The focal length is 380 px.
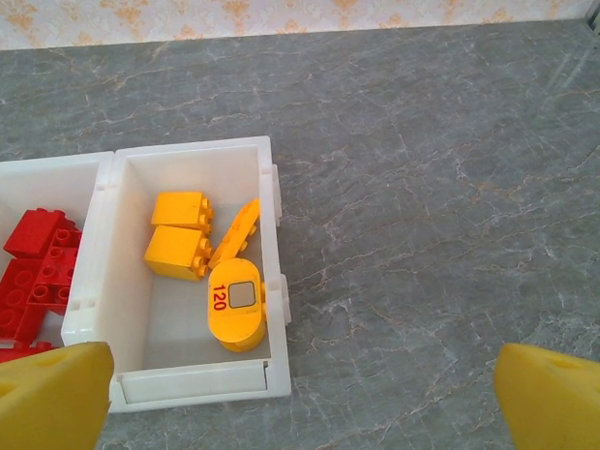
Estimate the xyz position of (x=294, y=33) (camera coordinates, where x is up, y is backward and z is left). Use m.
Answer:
(0.252, -0.491, 0.007)

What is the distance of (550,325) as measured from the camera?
0.29 meters

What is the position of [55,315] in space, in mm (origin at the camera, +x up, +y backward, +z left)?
(-73, -305, 197)

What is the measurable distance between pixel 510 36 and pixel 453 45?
0.255ft

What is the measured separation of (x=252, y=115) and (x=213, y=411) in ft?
0.96

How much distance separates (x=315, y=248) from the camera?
1.084 ft

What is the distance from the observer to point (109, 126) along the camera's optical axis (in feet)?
1.37

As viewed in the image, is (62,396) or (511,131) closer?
(62,396)

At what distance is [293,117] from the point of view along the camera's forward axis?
1.353ft

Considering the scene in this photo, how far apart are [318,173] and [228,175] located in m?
0.10

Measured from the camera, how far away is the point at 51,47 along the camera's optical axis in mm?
499

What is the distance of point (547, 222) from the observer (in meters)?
0.33

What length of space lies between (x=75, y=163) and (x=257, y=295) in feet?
0.56

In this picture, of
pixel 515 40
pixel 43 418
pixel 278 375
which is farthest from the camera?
pixel 515 40

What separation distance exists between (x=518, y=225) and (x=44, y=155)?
1.567ft

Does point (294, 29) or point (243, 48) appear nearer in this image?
point (243, 48)

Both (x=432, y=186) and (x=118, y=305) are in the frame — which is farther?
(x=432, y=186)

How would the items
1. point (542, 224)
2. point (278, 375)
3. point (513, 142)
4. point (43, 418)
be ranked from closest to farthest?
point (43, 418)
point (278, 375)
point (542, 224)
point (513, 142)

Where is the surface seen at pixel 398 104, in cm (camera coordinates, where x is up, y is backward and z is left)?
(13.5, -41.6, -10.9)

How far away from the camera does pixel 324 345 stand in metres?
0.29

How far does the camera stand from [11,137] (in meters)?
0.41

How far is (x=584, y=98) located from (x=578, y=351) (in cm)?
29.1

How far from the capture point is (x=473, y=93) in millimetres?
421
